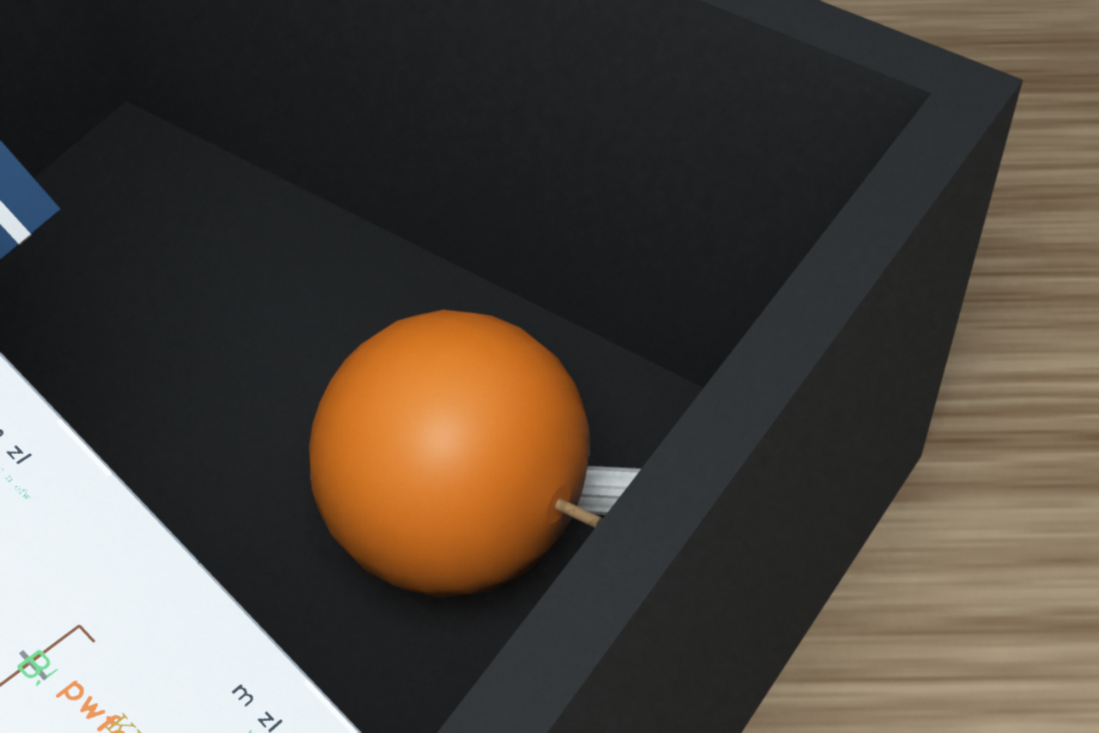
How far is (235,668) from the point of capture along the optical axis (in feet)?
0.74

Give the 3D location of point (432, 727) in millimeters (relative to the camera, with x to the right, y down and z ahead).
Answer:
(-25, 77, 362)

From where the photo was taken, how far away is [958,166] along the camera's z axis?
30.2 centimetres

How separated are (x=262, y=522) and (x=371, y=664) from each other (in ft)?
0.15

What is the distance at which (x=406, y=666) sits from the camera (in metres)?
0.37

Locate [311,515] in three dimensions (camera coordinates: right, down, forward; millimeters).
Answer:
(-56, 35, 397)

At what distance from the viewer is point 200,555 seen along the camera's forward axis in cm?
39.1

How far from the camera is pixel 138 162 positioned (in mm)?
473

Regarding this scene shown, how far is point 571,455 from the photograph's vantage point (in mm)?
350

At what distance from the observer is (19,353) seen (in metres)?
0.43

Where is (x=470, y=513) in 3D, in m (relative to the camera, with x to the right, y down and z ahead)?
(-0.016, 0.029, 0.336)

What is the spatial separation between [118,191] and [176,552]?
25.5 centimetres

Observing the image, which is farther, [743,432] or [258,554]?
[258,554]

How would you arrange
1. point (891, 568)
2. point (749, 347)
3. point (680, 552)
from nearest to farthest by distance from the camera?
1. point (680, 552)
2. point (749, 347)
3. point (891, 568)

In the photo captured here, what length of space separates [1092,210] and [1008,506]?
4.13 inches

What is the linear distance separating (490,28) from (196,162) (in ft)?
0.43

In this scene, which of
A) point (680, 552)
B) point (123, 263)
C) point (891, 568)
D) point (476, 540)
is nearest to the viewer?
point (680, 552)

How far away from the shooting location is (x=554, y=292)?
42.9cm

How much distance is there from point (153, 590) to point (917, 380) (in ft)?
0.62

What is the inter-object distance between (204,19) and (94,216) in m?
0.06

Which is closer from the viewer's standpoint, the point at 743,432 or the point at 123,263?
the point at 743,432

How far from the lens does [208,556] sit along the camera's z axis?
390 millimetres

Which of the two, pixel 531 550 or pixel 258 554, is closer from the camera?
pixel 531 550
